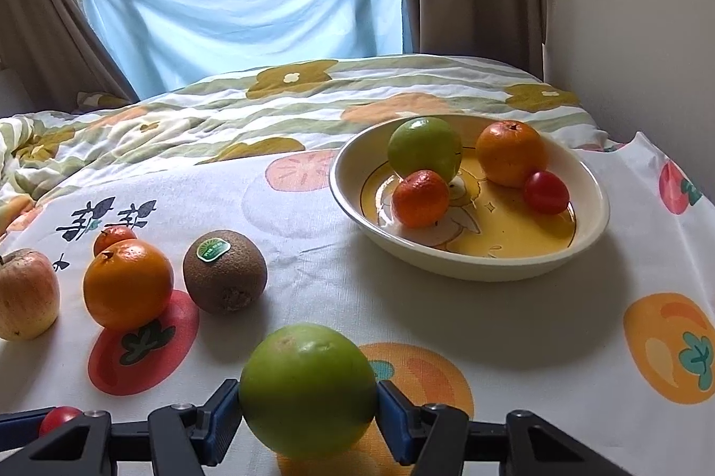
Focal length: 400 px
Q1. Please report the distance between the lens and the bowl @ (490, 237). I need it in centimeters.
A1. 23.8

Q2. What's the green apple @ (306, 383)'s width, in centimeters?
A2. 4.5

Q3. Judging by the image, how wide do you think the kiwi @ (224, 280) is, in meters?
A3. 0.048

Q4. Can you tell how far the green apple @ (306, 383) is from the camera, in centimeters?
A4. 11.9

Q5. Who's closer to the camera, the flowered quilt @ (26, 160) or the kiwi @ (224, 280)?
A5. kiwi

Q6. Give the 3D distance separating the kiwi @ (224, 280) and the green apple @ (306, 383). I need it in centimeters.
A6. 11.3

